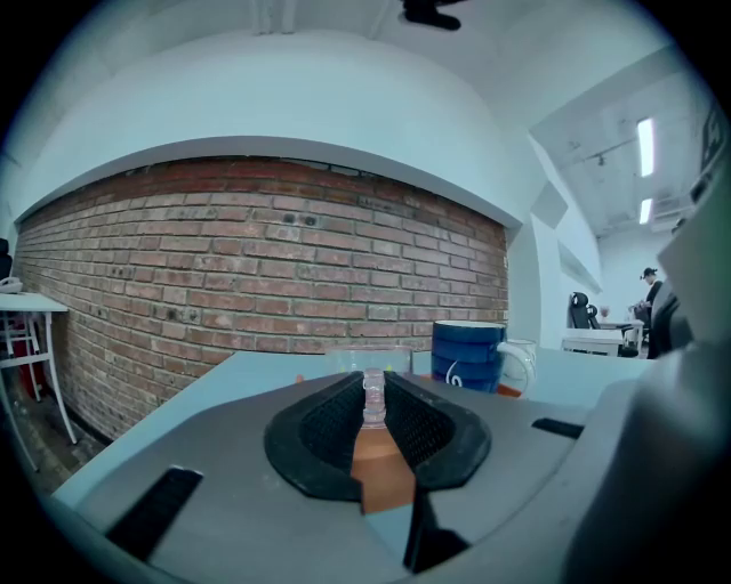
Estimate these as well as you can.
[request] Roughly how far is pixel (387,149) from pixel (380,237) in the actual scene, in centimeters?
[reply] 31.6
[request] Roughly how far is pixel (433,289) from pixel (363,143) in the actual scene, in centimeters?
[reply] 59.3
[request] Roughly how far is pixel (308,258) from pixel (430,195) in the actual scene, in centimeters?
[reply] 59.7
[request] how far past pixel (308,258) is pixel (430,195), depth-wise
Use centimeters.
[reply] 16.7
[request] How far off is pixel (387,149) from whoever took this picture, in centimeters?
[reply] 49.6
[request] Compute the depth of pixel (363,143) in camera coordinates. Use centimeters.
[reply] 47.1
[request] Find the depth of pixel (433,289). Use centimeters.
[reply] 66.8
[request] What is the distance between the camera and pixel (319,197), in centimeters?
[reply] 55.4
